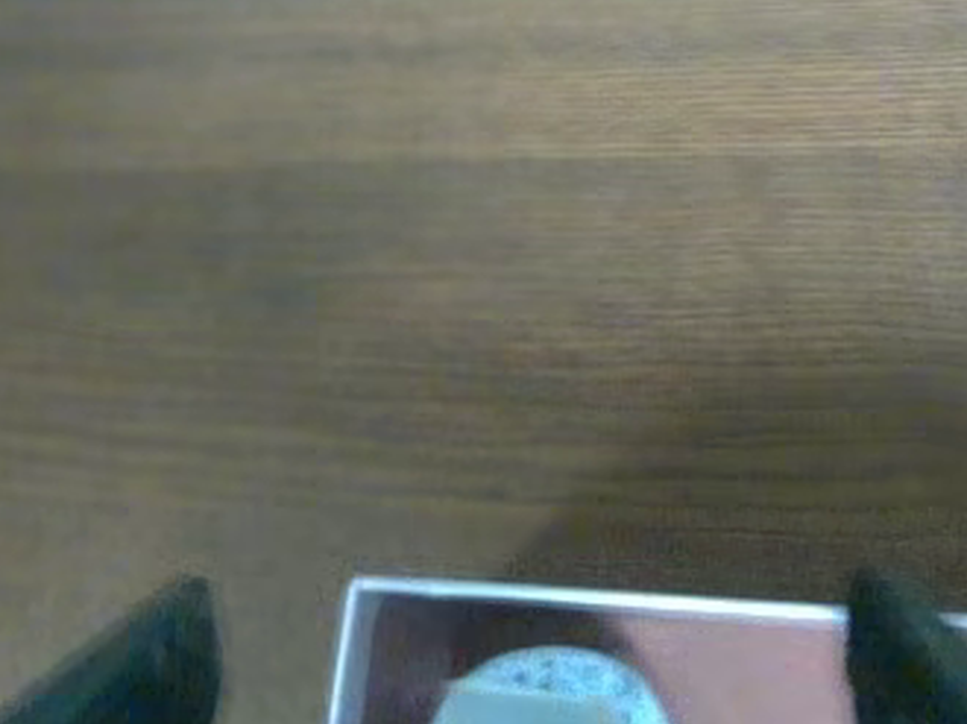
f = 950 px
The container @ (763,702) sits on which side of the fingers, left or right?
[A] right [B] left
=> [A]
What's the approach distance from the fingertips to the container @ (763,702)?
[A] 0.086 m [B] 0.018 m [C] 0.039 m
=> [A]
